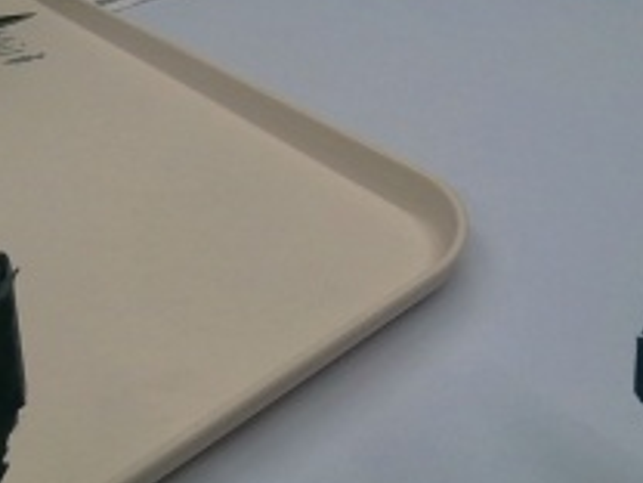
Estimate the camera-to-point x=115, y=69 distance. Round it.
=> 0.31 m
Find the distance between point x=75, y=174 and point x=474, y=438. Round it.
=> 0.17 m
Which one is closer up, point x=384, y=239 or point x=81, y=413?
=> Point x=81, y=413
